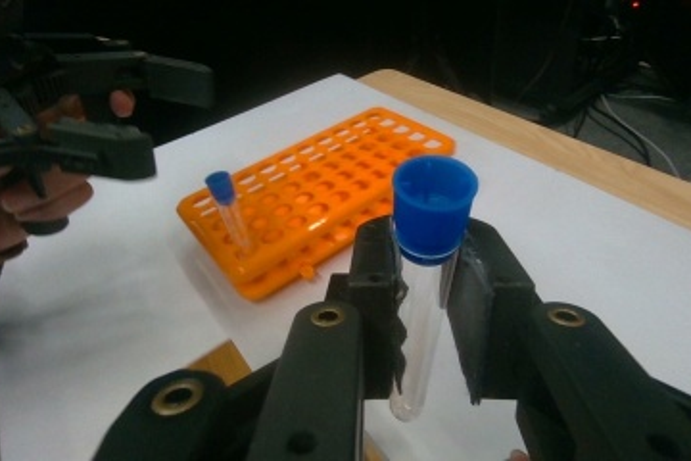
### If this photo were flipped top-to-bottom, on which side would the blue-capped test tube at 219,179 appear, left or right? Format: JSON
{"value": "left"}

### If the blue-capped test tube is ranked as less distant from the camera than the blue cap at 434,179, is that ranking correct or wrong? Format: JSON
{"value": "wrong"}

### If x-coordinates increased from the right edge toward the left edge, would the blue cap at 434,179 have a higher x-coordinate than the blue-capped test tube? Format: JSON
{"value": "no"}

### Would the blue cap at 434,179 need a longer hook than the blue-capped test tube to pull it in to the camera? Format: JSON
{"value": "no"}

